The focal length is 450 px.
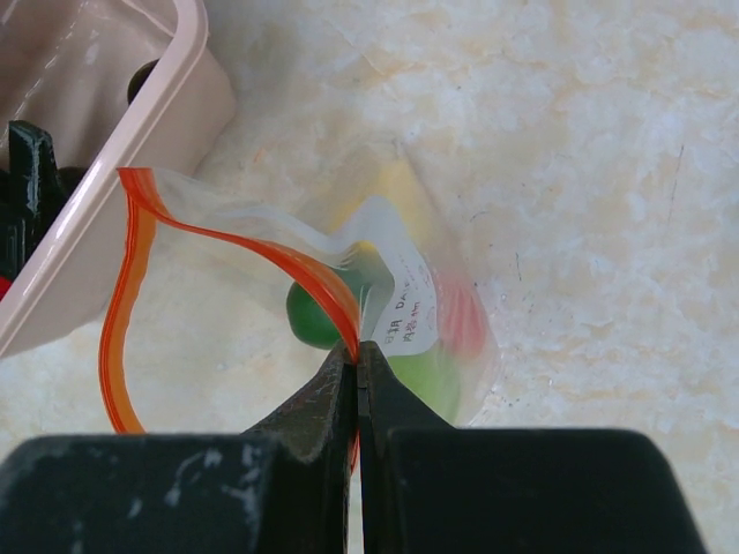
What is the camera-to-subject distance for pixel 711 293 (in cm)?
37.6

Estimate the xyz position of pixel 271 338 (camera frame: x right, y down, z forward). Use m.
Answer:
(-0.085, 0.051, 0.396)

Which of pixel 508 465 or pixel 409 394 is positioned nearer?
pixel 508 465

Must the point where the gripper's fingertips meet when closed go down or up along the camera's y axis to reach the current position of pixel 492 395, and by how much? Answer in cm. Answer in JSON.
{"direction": "down", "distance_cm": 7.9}

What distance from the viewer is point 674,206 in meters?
0.374

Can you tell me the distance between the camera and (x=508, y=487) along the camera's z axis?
31 mm

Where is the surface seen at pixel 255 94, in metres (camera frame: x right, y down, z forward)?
(-0.097, -0.159, 0.384)

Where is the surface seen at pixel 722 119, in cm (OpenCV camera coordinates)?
(29.0, -13.3, 36.8)

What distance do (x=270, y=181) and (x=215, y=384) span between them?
185 millimetres

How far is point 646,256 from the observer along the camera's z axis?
0.377 meters

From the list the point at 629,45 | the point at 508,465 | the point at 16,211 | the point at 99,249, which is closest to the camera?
the point at 508,465

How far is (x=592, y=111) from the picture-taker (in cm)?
37.2

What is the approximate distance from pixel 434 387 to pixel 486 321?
0.071 m

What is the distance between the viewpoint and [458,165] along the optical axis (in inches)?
14.95

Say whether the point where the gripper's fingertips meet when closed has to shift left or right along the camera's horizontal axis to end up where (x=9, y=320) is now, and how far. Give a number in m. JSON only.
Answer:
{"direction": "left", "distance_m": 0.197}

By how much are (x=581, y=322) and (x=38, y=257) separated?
0.392 meters

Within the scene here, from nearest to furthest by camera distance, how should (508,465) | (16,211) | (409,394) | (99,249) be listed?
(508,465), (409,394), (16,211), (99,249)

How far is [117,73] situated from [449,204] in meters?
0.308

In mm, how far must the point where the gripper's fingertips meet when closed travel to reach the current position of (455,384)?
258

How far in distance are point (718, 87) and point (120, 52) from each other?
0.502m

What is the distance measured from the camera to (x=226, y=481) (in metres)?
0.031

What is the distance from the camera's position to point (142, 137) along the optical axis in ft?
0.824

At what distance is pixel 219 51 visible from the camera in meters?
0.383

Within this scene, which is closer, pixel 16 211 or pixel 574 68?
pixel 16 211

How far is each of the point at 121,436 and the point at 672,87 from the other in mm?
462

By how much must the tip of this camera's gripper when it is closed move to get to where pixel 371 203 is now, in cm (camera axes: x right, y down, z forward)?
(0.5, -8.5, 23.3)

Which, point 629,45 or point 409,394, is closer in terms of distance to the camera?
point 409,394
